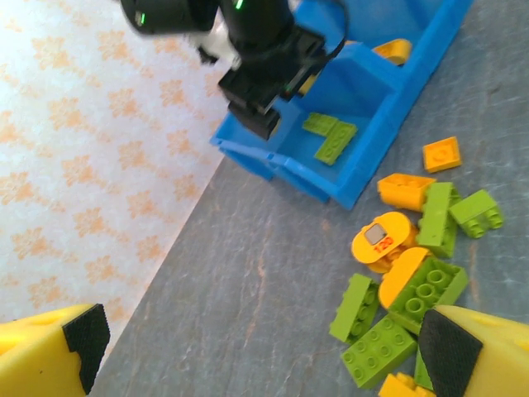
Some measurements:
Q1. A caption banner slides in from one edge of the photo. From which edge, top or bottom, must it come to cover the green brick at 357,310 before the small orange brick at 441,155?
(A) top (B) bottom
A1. (B) bottom

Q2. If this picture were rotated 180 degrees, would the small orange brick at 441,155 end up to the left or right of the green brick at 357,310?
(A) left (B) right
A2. (A) left

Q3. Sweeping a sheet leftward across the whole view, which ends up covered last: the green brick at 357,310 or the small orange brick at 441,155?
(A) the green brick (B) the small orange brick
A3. (A) the green brick

